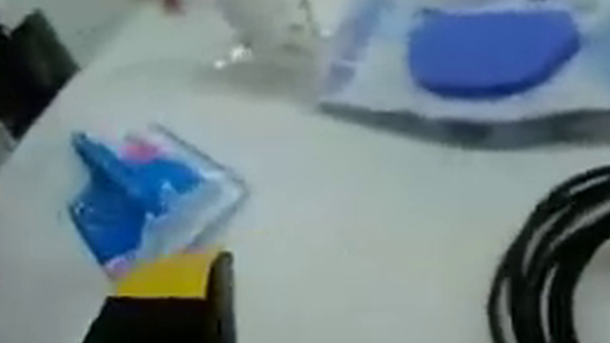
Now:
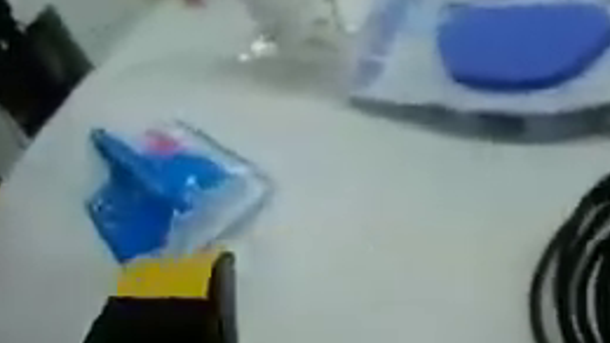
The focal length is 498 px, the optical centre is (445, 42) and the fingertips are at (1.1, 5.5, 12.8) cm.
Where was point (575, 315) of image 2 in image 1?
[533, 321]
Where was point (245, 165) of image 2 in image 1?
[220, 170]
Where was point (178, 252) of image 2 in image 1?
[154, 254]
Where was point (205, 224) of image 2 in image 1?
[180, 227]
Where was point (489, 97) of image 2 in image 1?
[455, 104]
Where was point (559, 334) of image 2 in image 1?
[516, 339]
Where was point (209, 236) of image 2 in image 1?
[186, 238]
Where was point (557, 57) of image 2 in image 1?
[524, 63]
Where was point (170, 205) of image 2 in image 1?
[145, 209]
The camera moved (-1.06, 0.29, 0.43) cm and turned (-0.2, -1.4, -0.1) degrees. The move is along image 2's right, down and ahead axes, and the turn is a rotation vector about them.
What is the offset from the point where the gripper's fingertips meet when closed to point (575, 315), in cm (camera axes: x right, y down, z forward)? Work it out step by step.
In image 1: (533, 321)
Lens distortion: too large to triangulate
Estimated depth ≈ 16.0 cm
Right of the camera ≈ 4.8 cm
Down from the camera ≈ 10.1 cm
Offset = (right, down, depth) - fingertips = (4.8, 10.1, 16.0) - (1.1, 5.5, 12.8) = (3.7, 4.6, 3.2) cm
Would the fingertips close on that exact spot? no
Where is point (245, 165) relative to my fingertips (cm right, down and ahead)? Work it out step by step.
In image 1: (220, 170)
Lens distortion: too large to triangulate
Estimated depth ≈ 27.6 cm
Right of the camera ≈ -12.1 cm
Down from the camera ≈ 7.4 cm
Offset = (right, down, depth) - fingertips = (-12.1, 7.4, 27.6) - (1.1, 5.5, 12.8) = (-13.2, 1.9, 14.8) cm
Would the fingertips close on that exact spot? no
